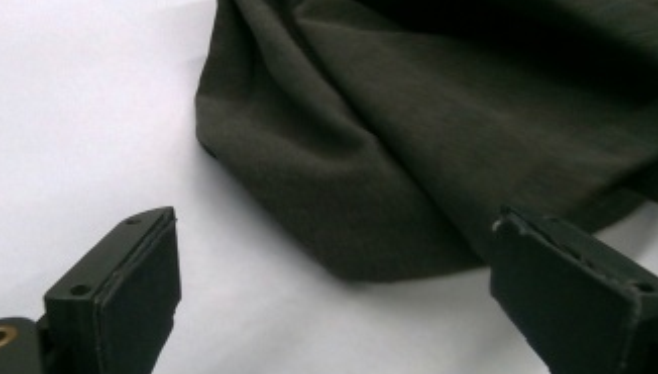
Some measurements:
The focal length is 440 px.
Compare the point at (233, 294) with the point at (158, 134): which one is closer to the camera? The point at (233, 294).
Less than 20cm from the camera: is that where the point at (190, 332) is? Yes.
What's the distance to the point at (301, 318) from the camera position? 15.7cm.
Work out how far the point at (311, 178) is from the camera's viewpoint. 17.3cm.
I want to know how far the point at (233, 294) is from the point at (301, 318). 2.7cm.
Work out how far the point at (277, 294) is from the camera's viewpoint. 16.2cm.
